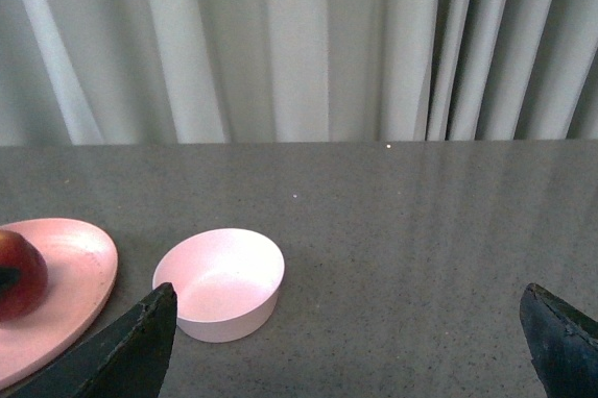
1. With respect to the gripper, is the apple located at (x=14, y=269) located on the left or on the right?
Left!
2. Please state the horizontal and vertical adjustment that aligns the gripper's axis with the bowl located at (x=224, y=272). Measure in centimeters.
It's 10.6 cm left and 22.2 cm down in the gripper's frame.
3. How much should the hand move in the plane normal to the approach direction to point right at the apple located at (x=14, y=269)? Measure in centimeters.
Shift 28.2 cm left and 17.1 cm down.
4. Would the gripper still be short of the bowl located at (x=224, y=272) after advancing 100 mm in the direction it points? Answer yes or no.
yes
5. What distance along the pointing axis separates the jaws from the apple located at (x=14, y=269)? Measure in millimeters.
216 mm or so.
